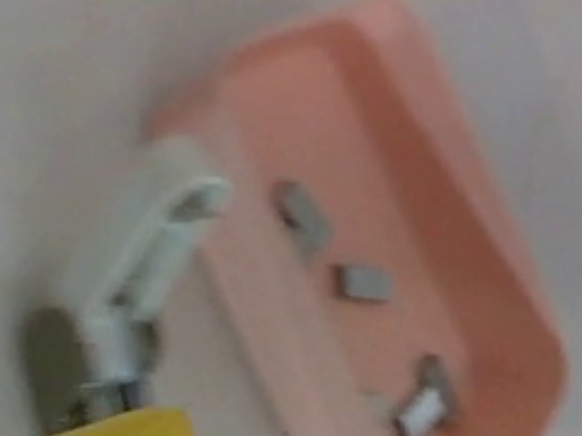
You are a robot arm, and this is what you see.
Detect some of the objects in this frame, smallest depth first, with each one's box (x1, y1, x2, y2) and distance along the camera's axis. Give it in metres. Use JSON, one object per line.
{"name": "small gray metal block", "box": [274, 179, 332, 262], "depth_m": 0.349}
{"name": "small gray metal block", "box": [335, 264, 393, 305], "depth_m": 0.362}

